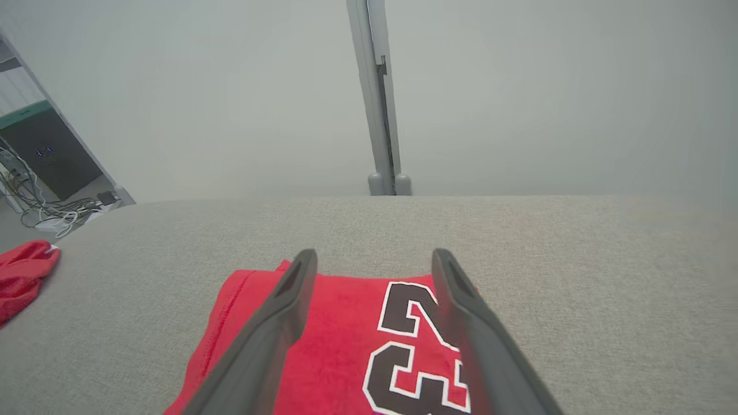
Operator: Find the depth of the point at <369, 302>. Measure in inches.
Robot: 8.4 inches
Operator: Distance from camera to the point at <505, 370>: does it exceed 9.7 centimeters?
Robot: No
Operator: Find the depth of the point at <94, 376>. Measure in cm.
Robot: 25.2 centimeters
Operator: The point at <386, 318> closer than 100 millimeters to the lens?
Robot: No
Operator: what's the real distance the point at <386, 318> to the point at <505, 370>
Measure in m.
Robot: 0.145 meters
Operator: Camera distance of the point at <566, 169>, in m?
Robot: 0.619 meters
